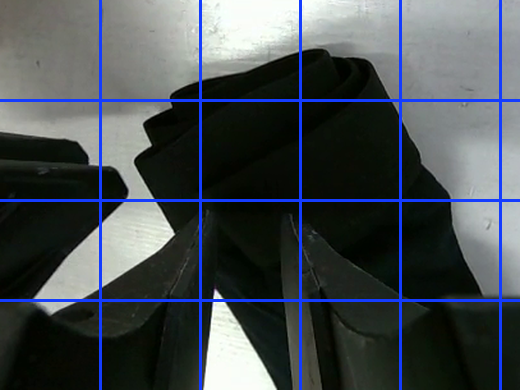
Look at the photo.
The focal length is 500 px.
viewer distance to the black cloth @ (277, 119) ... 0.157 m
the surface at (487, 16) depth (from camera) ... 0.159 m
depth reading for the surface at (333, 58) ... 0.169 m
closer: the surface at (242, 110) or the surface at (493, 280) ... the surface at (242, 110)
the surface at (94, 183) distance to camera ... 0.157 m
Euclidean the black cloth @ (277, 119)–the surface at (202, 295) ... 0.064 m
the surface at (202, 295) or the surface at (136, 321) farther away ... the surface at (202, 295)
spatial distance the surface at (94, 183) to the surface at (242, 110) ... 0.052 m
